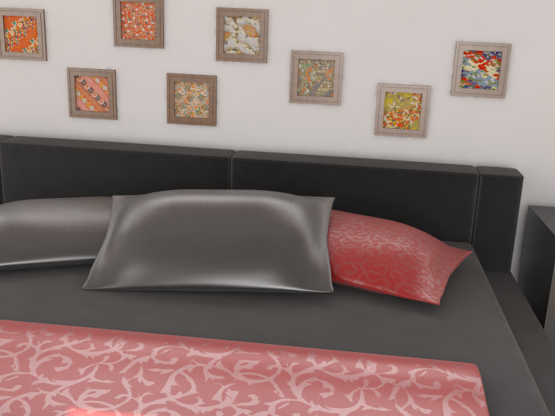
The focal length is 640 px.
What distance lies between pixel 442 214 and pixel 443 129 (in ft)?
1.12

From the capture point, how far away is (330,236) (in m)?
1.98

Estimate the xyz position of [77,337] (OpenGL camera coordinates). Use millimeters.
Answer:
(-460, -299, -1489)

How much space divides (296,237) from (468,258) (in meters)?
0.68

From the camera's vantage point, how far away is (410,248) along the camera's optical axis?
6.26ft

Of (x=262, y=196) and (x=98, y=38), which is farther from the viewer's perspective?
(x=98, y=38)

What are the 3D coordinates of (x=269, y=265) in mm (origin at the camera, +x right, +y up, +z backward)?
(-22, -162, -1812)

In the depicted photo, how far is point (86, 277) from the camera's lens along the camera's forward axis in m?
1.92

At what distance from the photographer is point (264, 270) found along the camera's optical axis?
181 cm

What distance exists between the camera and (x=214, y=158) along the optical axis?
2.41m

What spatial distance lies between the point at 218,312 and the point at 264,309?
126mm

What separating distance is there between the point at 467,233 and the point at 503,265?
7.2 inches

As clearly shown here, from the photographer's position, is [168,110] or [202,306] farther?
[168,110]

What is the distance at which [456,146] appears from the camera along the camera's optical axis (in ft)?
8.05

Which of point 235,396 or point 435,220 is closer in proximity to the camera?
point 235,396

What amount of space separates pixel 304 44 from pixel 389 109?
410 mm

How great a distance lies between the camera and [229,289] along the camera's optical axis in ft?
5.93

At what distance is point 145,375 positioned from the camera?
1366 mm

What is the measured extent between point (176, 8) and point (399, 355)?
5.25ft

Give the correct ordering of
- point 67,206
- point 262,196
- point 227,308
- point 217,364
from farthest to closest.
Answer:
point 67,206
point 262,196
point 227,308
point 217,364

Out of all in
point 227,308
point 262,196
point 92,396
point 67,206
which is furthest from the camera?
point 67,206

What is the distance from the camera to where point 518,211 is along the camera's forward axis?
231 centimetres

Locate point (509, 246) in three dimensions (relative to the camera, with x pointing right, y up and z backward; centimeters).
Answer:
(86, -14, -235)
